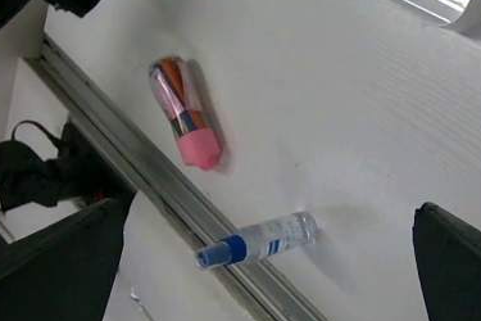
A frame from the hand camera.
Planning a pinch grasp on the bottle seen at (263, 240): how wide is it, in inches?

Maybe 1.2 inches.

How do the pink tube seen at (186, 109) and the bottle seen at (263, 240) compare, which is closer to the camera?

The bottle is closer.

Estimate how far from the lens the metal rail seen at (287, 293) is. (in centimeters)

About 52.0 centimeters from the camera.

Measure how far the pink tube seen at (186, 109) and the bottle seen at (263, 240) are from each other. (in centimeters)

Somewhere around 18.8 centimeters.

